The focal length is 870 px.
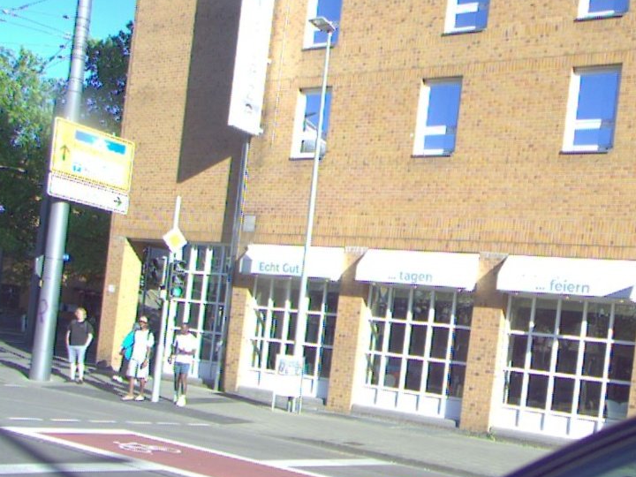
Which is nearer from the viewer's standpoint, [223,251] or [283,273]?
[283,273]

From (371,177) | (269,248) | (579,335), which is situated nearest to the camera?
(579,335)

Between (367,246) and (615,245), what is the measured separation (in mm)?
6346

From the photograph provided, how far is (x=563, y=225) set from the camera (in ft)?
59.7

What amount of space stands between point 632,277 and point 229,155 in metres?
12.4

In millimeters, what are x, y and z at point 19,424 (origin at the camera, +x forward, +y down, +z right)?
(13537, 2688, -4366)

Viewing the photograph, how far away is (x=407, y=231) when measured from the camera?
818 inches

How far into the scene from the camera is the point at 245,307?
78.2 feet

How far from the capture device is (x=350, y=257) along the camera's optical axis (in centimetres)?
2173

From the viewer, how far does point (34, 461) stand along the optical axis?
32.9 ft

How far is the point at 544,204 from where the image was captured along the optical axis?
1857 centimetres

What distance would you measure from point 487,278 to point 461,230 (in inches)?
51.1

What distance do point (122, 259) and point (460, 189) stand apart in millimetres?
11817

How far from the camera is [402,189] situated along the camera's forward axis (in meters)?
21.1

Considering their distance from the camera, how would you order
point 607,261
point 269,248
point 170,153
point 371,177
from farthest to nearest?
1. point 170,153
2. point 269,248
3. point 371,177
4. point 607,261

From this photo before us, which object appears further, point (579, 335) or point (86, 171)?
point (86, 171)

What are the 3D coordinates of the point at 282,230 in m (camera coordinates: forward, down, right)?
(23.39, -0.16, -0.87)

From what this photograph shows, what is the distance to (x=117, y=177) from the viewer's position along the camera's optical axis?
23678mm

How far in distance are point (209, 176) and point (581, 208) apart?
1142 centimetres

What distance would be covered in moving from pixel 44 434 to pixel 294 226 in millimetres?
11354

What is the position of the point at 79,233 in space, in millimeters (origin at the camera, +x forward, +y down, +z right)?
(40887, -60, -10273)

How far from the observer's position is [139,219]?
27.3 m
